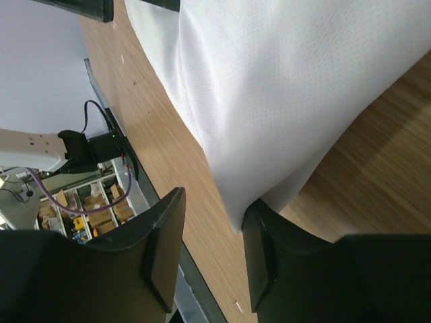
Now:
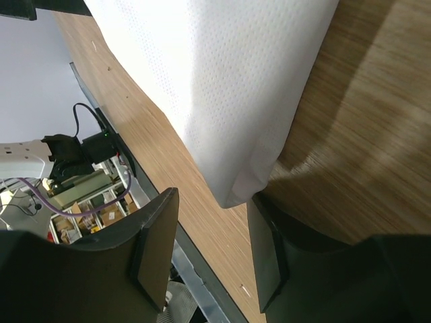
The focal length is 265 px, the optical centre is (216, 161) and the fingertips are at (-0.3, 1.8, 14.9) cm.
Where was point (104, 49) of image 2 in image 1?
[134, 66]
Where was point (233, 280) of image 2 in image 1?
[227, 295]
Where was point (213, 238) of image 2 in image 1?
[214, 254]
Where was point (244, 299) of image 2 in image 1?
[236, 314]
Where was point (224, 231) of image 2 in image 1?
[229, 251]
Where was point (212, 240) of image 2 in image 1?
[213, 256]
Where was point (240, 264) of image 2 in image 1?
[238, 282]
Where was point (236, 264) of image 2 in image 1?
[234, 282]
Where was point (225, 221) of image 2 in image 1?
[232, 243]
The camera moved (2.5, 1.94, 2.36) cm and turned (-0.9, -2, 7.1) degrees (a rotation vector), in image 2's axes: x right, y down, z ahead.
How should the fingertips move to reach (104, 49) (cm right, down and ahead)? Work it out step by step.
Match in image 1: (134, 66)
Lens distortion: small
Without the rotation = (134, 66) rotated by (0.9, 2, -7.1) degrees = (132, 73)
Parallax in x = 132 - 104 = 28 px
Pixels from centre = 132 - 216 = -84 px
Depth = (focal length * move right - pixels from centre * move ahead) / parallax = (265 * 2.5 - (-84) * 2.36) / 28 = (662.5 - (-198.24)) / 28 = 860.74 / 28 = 30.7 cm
Right of the camera ~ -13.1 cm
Down from the camera ~ -13.1 cm
Offset = (right, down, depth) - fingertips = (-13.1, -13.1, 30.7) - (-0.3, 1.8, 14.9) = (-12.8, -14.9, 15.8) cm
Is that point where the fingertips would close? no
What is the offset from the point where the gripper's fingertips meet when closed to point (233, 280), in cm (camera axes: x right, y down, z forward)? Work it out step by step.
Match in image 1: (227, 295)
Lens distortion: small
Without the rotation = (227, 295) rotated by (0.9, 2, -7.1) degrees = (252, 287)
Parallax in x = 252 - 233 = 19 px
Pixels from centre = 252 - 216 = 36 px
Depth = (focal length * move right - pixels from centre * move ahead) / parallax = (265 * 2.5 - 36 * 2.36) / 19 = (662.5 - 84.96) / 19 = 577.54 / 19 = 30.4 cm
Right of the camera ~ 1.9 cm
Down from the camera ~ 13.9 cm
Offset = (right, down, depth) - fingertips = (1.9, 13.9, 30.4) - (-0.3, 1.8, 14.9) = (2.2, 12.1, 15.5) cm
Is that point where the fingertips would close? no
